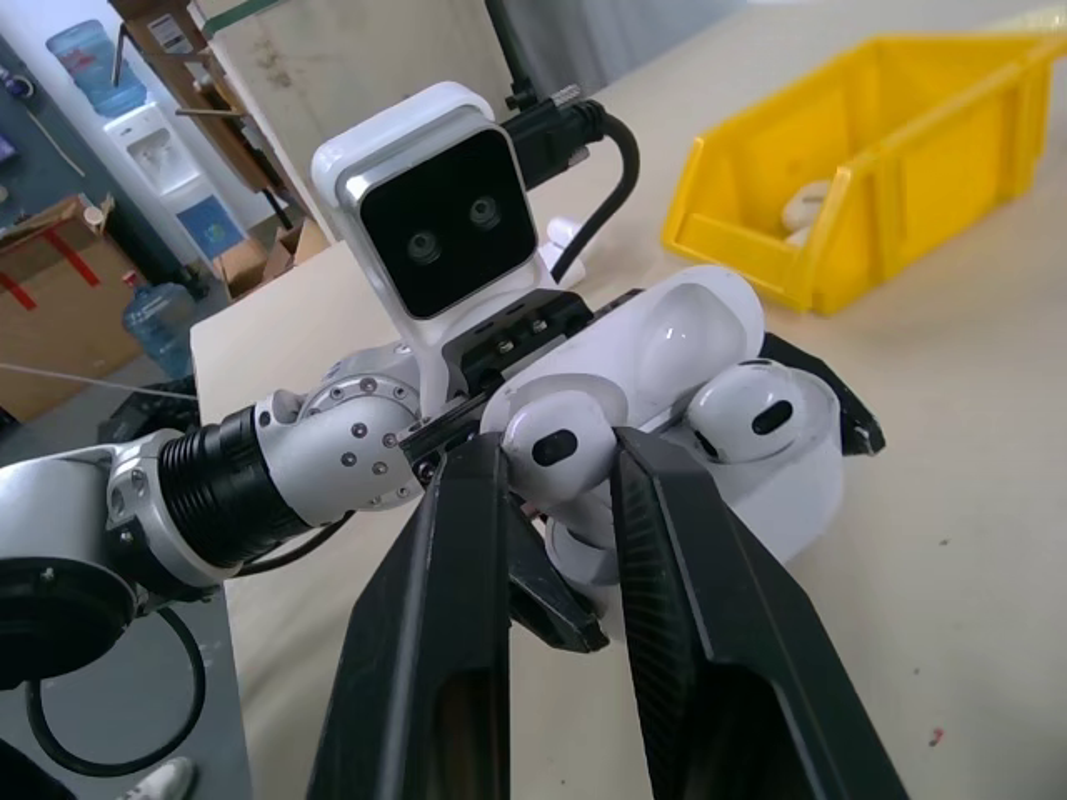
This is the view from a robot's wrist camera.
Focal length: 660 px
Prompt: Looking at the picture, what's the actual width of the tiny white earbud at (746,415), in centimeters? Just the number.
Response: 2.0

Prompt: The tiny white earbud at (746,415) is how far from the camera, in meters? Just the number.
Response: 0.116

